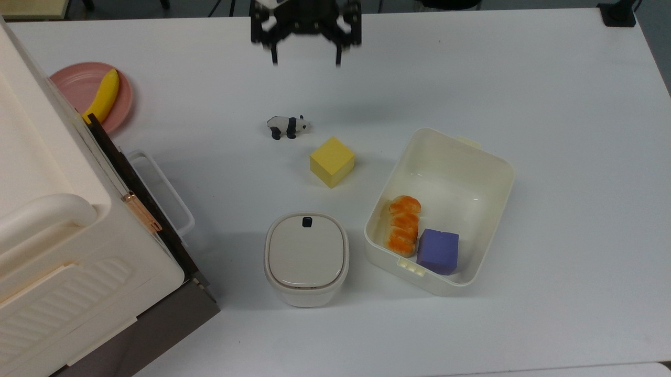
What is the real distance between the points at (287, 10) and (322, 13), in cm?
4.3
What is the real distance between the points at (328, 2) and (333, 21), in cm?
4.6
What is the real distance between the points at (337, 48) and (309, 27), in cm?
5.7
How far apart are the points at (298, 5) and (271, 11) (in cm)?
6.3
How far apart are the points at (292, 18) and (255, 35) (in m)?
0.06
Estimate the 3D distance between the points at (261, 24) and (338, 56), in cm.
11.9
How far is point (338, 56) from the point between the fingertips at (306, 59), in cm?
5.2
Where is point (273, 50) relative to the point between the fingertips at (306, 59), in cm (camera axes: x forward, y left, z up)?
-3.6, 4.3, 0.4
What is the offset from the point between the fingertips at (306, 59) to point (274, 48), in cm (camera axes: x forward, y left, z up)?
-3.7, 4.2, 0.5
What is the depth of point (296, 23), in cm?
59.9
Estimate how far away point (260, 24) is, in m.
0.61
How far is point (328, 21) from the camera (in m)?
0.61
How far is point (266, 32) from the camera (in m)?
0.64
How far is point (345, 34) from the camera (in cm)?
65.0
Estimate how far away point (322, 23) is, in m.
0.61
